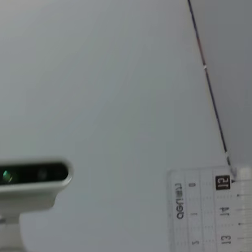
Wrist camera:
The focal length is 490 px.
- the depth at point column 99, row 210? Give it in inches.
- approx. 33.2 in
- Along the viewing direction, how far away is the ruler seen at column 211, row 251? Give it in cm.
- approx. 87.1 cm
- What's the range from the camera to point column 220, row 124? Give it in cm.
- approx. 89.2 cm
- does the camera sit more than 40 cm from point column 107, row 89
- yes
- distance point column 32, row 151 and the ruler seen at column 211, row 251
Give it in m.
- approx. 0.356 m
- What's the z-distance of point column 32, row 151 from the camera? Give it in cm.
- approx. 82.7 cm
